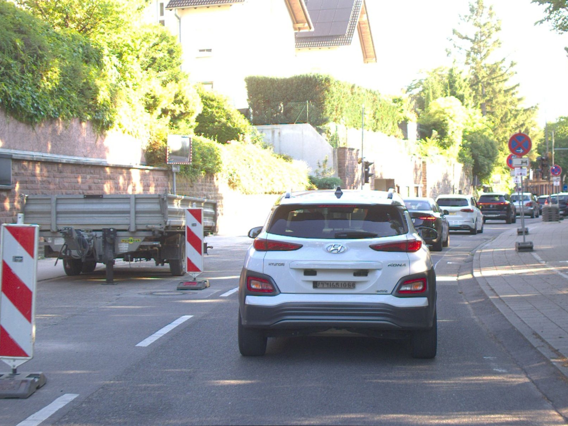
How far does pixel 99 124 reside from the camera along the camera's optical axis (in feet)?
112

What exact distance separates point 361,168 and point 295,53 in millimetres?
12529

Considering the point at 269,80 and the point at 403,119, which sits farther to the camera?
the point at 403,119

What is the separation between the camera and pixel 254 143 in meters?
51.2

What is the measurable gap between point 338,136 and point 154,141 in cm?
2446

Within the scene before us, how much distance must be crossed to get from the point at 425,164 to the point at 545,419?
68.9 metres

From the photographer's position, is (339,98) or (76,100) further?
(339,98)

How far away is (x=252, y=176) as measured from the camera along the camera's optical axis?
153ft

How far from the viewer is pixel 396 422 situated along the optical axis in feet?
26.9

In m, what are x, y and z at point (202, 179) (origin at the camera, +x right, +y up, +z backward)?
(-2.81, 1.15, -41.92)

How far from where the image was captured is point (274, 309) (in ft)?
34.0

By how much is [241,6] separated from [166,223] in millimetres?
44798

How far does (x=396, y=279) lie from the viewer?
1028 centimetres

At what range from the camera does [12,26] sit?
2780 cm

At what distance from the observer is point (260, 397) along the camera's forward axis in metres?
9.23

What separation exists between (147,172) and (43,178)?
26.8 feet

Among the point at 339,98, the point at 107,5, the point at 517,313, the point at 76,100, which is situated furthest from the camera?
the point at 339,98

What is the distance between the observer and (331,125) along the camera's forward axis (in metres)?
62.2

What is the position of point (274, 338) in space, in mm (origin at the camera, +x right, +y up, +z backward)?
(-83, -1109, -10802)

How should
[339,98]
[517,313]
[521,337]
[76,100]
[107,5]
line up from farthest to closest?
[339,98] → [107,5] → [76,100] → [517,313] → [521,337]

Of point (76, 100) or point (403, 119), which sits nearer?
point (76, 100)

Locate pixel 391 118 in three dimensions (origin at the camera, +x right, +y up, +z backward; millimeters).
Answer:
(6322, 5517, -71800)

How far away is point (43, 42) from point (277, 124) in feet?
110
